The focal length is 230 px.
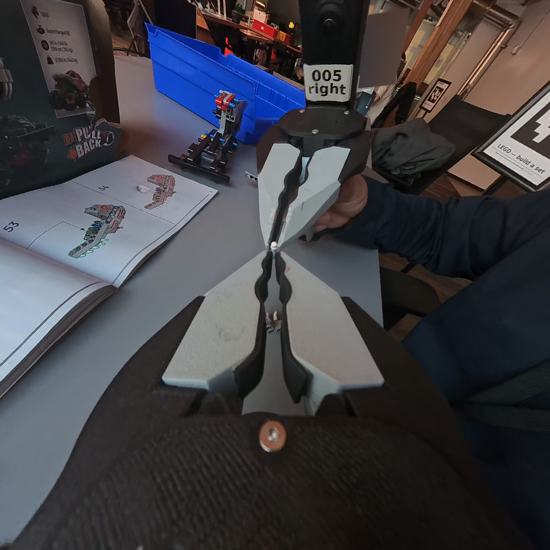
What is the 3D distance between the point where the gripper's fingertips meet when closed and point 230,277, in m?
0.053

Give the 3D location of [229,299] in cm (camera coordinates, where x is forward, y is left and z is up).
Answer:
(9.4, 1.8, -1.0)

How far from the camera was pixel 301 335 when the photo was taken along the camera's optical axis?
7.8cm

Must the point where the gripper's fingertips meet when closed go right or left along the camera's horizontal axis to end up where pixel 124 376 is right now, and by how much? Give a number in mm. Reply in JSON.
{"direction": "left", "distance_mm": 42}

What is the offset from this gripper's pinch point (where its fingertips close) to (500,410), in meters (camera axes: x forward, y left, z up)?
(0.046, -0.194, -0.132)

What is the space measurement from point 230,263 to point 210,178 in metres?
0.174

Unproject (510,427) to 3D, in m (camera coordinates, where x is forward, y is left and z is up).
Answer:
(0.191, -0.195, -0.126)

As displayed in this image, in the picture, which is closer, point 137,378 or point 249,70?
point 137,378

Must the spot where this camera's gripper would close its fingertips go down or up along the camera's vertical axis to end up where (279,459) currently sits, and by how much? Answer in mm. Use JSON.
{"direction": "down", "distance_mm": 52}

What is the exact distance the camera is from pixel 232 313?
0.087 m

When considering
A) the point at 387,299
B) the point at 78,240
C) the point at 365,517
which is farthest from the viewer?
the point at 387,299

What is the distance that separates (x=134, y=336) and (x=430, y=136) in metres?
1.182

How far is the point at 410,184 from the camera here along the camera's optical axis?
39.12 inches

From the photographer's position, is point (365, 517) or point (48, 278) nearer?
point (365, 517)

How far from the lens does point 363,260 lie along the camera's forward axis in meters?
0.329

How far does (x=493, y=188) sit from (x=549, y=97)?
0.258 m

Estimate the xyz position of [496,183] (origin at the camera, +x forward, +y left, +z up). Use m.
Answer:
(0.803, -0.770, 0.319)

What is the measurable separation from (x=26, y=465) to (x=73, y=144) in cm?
27.0

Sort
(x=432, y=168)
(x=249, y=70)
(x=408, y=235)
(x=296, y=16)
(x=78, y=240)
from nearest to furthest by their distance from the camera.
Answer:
(x=78, y=240)
(x=408, y=235)
(x=249, y=70)
(x=432, y=168)
(x=296, y=16)

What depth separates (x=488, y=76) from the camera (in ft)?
14.725

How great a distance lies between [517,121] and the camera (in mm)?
736

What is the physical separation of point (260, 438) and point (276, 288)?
0.192 m

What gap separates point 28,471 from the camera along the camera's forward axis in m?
0.110

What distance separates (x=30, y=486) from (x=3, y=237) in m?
0.176

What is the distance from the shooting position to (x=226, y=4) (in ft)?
8.893

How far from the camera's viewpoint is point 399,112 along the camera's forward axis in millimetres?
2499

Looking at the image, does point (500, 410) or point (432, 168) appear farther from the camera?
point (432, 168)
